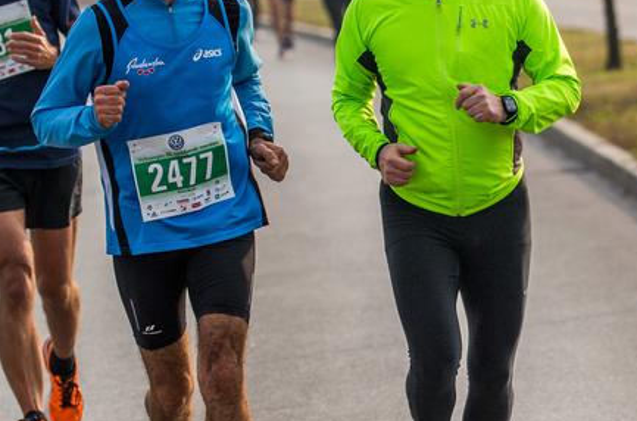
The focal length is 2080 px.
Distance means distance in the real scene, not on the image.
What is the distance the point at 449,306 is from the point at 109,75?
113 centimetres

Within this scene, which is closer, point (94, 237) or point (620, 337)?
point (620, 337)

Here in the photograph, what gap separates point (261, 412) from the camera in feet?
25.1

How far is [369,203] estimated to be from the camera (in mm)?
13326

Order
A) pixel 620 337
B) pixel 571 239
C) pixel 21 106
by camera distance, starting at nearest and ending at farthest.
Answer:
pixel 21 106 → pixel 620 337 → pixel 571 239

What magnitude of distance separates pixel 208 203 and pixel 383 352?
3.06m

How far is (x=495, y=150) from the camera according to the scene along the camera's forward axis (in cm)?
556

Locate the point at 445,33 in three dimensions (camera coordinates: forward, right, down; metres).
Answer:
(5.55, 0.34, -0.47)

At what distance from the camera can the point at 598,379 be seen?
7.90 m

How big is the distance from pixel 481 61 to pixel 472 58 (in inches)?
1.0

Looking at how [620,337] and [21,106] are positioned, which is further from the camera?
[620,337]

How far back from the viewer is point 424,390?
5.69 metres

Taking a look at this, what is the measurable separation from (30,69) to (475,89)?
2234 millimetres

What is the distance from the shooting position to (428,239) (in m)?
5.58

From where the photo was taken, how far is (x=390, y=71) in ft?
18.4

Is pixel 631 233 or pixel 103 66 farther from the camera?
pixel 631 233

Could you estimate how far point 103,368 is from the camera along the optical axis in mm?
8647

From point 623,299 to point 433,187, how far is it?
416 cm

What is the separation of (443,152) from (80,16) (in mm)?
1160

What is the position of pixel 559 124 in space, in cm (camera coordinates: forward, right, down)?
(1586, 184, -66)

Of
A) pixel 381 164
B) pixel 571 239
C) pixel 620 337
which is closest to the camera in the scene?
pixel 381 164

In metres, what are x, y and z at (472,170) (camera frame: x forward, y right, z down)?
(5.53, 0.41, -0.11)

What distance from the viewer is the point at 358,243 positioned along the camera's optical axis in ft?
38.5
